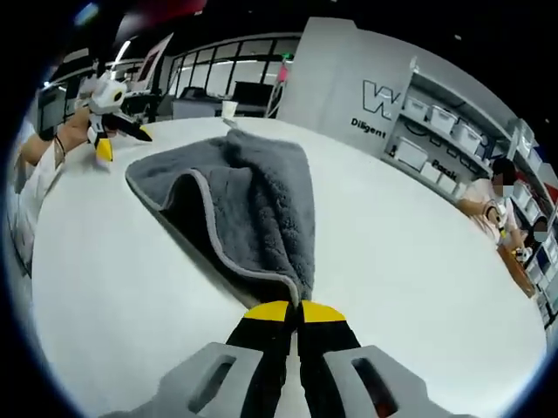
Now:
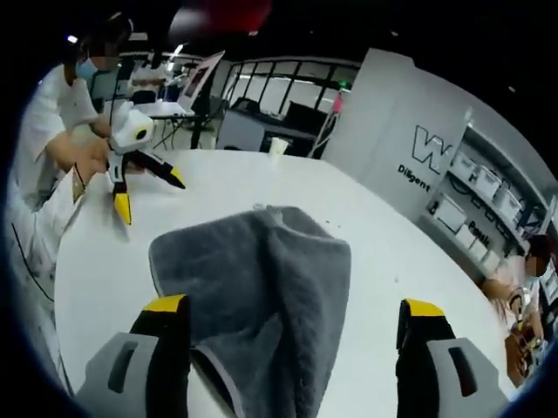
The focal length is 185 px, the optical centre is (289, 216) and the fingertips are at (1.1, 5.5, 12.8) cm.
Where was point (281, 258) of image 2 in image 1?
[240, 145]
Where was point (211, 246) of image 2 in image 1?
[179, 157]
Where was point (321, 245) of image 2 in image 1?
[275, 142]
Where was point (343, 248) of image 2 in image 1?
[296, 147]
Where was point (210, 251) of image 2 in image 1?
[178, 159]
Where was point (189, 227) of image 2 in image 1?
[159, 153]
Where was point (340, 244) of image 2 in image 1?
[292, 143]
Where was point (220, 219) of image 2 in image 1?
[184, 146]
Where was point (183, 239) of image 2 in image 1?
[154, 158]
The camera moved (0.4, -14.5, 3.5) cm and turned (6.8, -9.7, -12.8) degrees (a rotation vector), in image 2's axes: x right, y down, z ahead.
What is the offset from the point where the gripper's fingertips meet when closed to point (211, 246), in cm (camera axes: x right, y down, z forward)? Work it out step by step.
In image 1: (179, 157)
Lens distortion: too large to triangulate
Depth ≈ 25.9 cm
Right of the camera ≈ -11.8 cm
Down from the camera ≈ 4.4 cm
From the fingertips = (right, down, depth) − fingertips = (-11.8, 4.4, 25.9) − (1.1, 5.5, 12.8) = (-12.9, -1.1, 13.1) cm
Between the fingers? no
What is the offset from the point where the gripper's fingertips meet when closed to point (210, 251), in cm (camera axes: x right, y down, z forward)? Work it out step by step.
In image 1: (178, 159)
Lens distortion: too large to triangulate
Depth ≈ 25.0 cm
Right of the camera ≈ -11.6 cm
Down from the camera ≈ 5.1 cm
From the fingertips = (right, down, depth) − fingertips = (-11.6, 5.1, 25.0) − (1.1, 5.5, 12.8) = (-12.7, -0.4, 12.2) cm
Between the fingers? no
